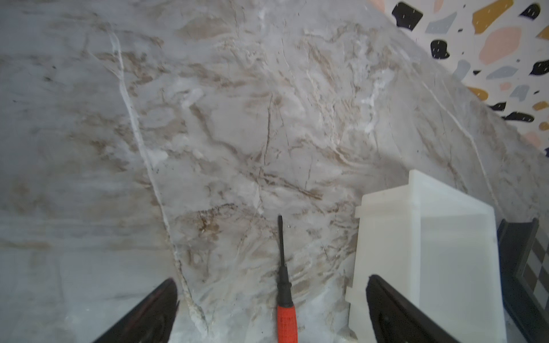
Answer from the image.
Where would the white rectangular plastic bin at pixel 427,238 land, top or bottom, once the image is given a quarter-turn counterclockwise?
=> top
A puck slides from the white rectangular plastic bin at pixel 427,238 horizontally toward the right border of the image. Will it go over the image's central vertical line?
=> no
